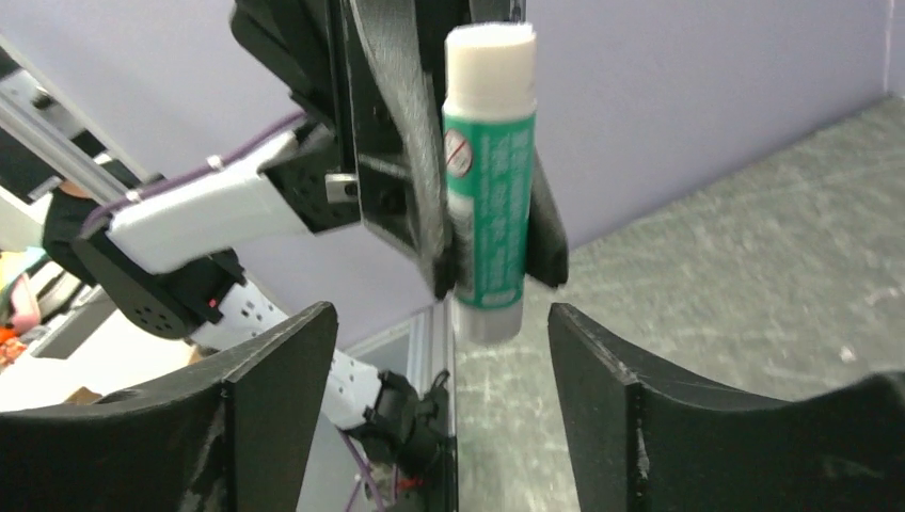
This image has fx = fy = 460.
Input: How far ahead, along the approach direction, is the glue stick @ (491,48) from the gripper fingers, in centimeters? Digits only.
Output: 0.8
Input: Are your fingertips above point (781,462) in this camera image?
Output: yes
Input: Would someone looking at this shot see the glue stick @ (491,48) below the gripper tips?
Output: no
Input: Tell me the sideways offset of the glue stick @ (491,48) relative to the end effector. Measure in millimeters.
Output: right 12
